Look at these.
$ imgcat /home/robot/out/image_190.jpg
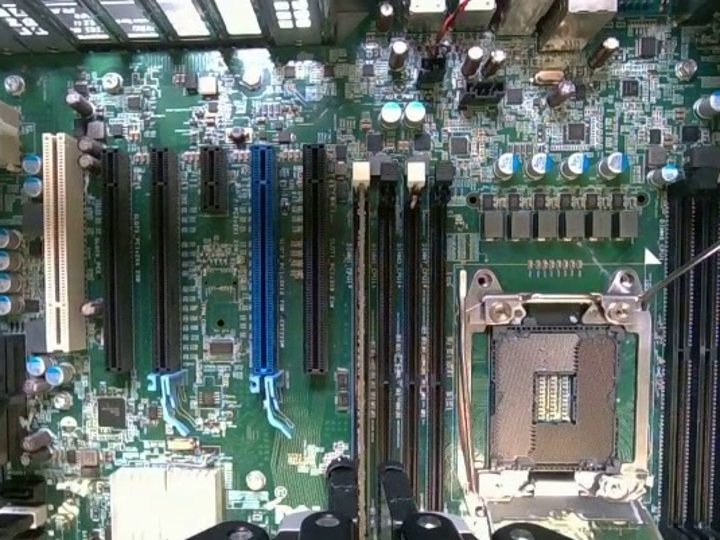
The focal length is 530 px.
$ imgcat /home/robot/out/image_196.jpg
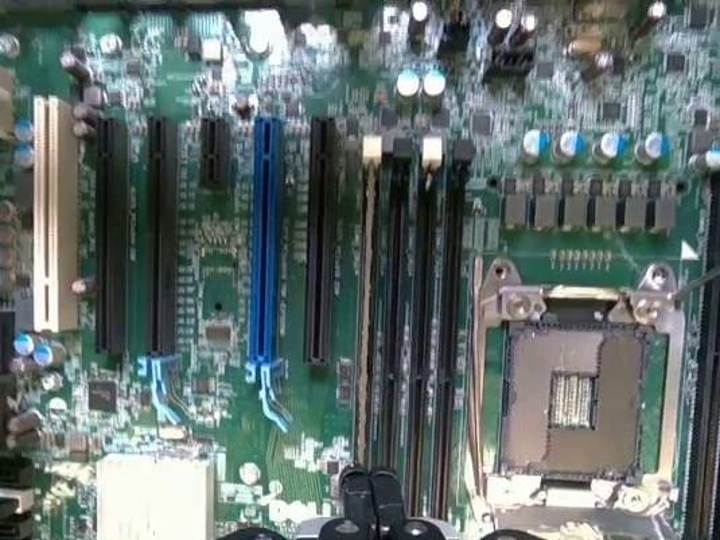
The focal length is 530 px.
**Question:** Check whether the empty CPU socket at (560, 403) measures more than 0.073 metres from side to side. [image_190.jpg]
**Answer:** no

